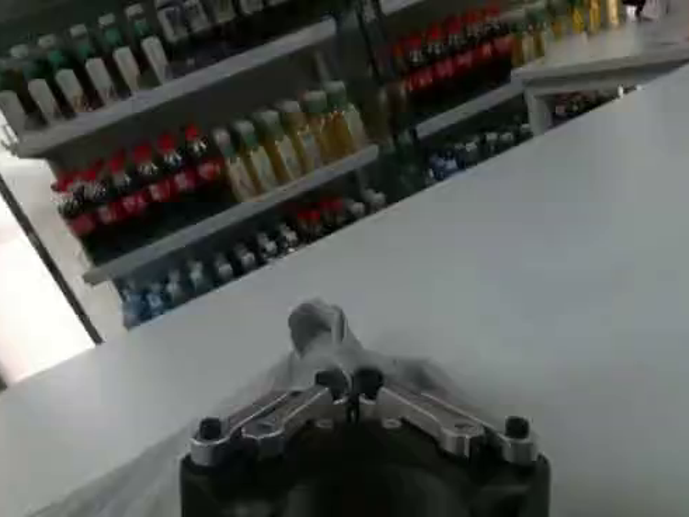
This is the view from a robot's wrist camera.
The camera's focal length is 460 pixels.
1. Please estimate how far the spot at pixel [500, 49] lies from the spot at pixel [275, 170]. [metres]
0.786 m
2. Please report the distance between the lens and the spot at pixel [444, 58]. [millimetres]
1404 mm
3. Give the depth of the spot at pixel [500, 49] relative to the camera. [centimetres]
144.3 cm
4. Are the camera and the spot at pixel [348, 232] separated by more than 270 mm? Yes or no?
Yes
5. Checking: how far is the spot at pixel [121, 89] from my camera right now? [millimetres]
1163 mm
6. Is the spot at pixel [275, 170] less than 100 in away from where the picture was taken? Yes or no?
Yes
